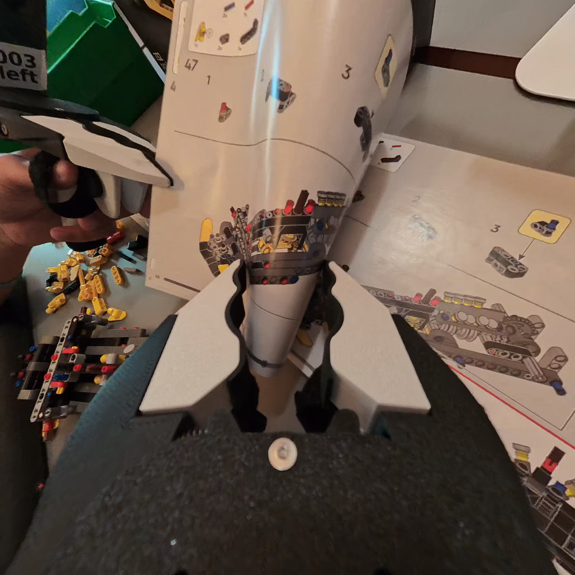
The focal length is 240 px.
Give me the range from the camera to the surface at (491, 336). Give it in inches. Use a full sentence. From the viewpoint of this photo, the surface at (491, 336) is 5.2 in away.
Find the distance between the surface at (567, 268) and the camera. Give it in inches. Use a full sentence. The depth at the surface at (567, 268) is 5.1 in.
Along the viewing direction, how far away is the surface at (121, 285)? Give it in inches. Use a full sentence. From the lens, the surface at (121, 285) is about 10.8 in away.
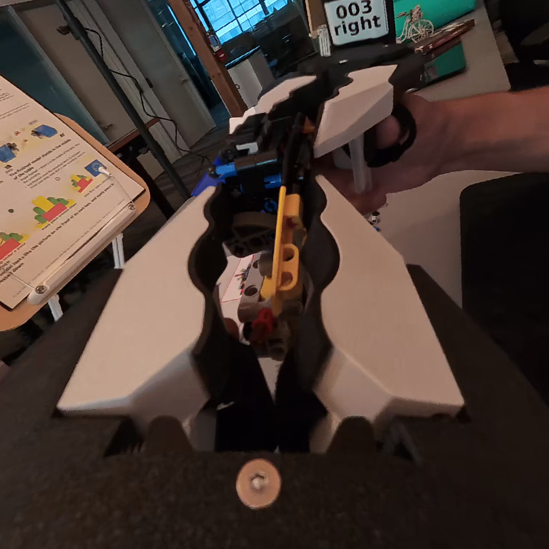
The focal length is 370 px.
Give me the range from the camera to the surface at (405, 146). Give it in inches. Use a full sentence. From the viewpoint of this photo, the surface at (405, 146) is 8.3 in away.
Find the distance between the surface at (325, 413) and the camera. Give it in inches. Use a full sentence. The depth at the surface at (325, 413) is 10.1 in.
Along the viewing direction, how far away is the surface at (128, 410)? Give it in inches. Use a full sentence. From the lens, the surface at (128, 410) is about 2.6 in away.
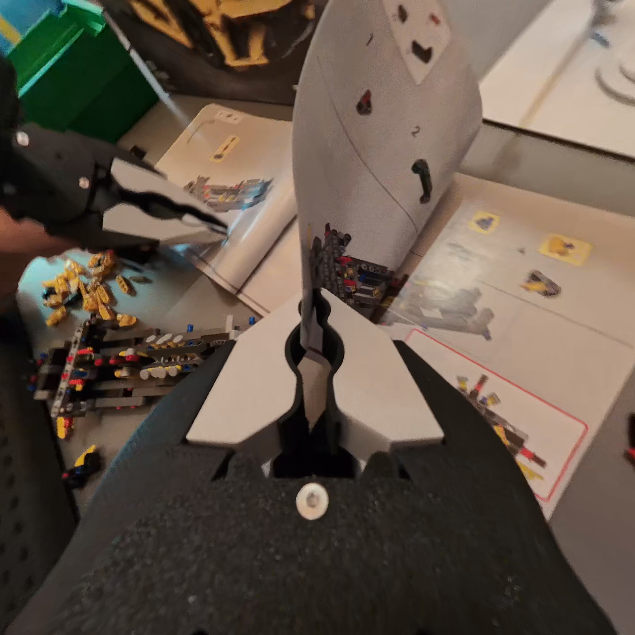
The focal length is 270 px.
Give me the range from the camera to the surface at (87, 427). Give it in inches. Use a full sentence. From the viewpoint of this photo, the surface at (87, 427) is 10.2 in away.
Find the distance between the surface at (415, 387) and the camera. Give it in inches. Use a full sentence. The depth at the surface at (415, 387) is 3.1 in.
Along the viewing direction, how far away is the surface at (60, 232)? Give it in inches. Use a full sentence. From the lens, the surface at (60, 232) is about 8.0 in away.
